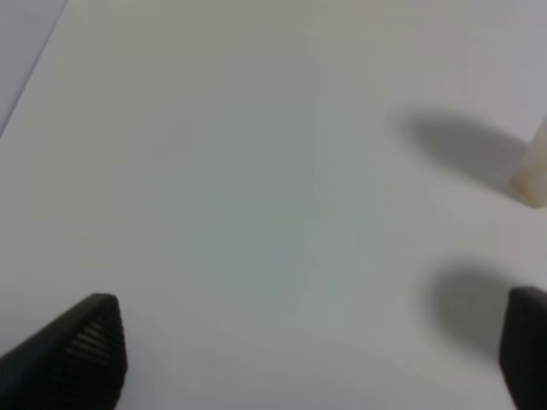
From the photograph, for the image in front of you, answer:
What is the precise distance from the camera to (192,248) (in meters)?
0.375

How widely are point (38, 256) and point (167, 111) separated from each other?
0.572 ft

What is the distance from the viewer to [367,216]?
39.0 centimetres

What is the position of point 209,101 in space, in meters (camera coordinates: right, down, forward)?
(-0.059, -0.095, 0.486)

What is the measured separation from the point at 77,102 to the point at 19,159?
0.267 feet

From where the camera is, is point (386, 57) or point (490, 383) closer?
point (490, 383)

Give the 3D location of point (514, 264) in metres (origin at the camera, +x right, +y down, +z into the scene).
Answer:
(0.165, 0.042, 0.359)

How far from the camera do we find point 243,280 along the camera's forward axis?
35.7 centimetres

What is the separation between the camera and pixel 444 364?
0.314 m

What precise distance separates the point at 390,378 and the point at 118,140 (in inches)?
11.62

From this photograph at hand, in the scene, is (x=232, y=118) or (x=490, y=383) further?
(x=232, y=118)

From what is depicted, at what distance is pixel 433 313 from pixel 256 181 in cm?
16.7

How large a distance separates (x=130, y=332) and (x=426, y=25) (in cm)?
43.4

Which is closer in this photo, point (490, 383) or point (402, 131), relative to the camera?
point (490, 383)

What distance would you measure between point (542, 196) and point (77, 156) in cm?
37.2

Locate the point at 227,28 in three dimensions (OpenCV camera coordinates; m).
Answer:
(-0.049, -0.188, 0.566)

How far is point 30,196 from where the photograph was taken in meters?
0.412

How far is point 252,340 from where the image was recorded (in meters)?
0.328

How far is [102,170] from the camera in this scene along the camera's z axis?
1.411 ft

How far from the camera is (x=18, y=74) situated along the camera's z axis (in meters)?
0.493

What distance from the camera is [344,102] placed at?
18.86 inches
